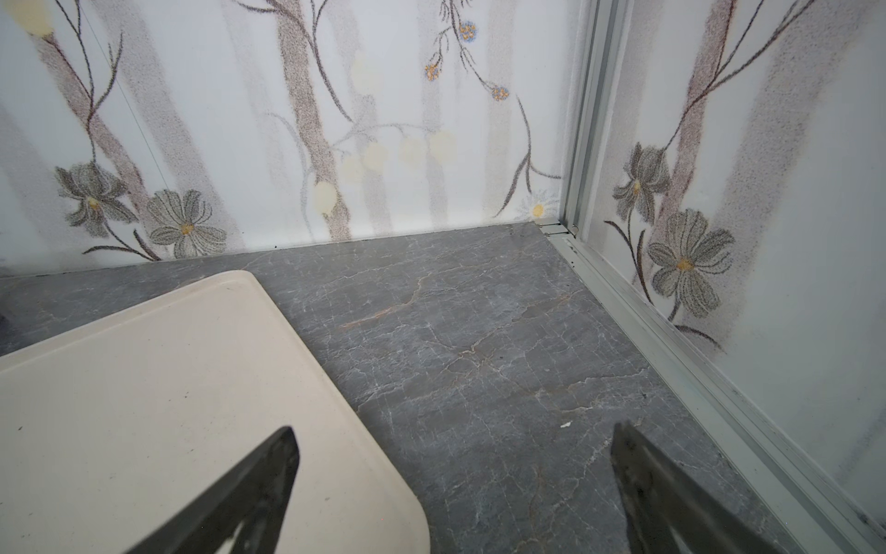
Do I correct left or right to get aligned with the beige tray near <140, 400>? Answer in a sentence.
To bring the tool in line with the beige tray near <140, 400>, nudge it left.

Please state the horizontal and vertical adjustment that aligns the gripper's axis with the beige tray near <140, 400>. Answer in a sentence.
The alignment correction needed for the beige tray near <140, 400> in the tool frame is 10 in left and 5 in down.

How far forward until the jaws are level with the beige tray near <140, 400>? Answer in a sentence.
The along-axis distance from the fingertips to the beige tray near <140, 400> works out to 5 in.

